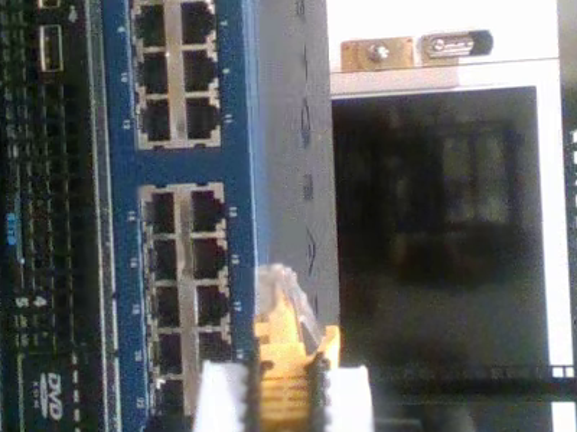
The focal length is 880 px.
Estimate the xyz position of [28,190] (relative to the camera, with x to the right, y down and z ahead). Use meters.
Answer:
(-0.075, -0.007, 0.254)

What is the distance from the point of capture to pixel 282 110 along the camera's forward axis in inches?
12.45

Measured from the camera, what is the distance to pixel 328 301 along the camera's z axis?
17.49 inches

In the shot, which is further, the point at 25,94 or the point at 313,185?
the point at 313,185

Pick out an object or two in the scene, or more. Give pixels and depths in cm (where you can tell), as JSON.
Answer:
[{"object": "blue switch", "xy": [254, 71], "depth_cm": 26.2}, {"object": "cable", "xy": [283, 424]}]

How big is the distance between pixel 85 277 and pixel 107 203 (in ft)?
0.074

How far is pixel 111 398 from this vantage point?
259 mm

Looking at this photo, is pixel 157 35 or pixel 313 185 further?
pixel 313 185

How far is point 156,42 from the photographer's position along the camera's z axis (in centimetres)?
25.8

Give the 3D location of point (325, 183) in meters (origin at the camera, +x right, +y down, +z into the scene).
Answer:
(0.019, -0.017, 0.455)

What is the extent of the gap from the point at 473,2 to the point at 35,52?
3.137ft

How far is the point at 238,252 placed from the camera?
0.258 meters

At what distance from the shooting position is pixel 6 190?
254mm

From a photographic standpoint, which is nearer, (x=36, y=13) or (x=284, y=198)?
(x=36, y=13)

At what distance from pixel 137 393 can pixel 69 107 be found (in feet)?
0.285

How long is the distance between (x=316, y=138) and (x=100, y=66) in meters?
0.169

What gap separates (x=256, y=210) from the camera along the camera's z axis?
0.258 meters

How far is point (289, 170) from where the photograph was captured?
1.073ft
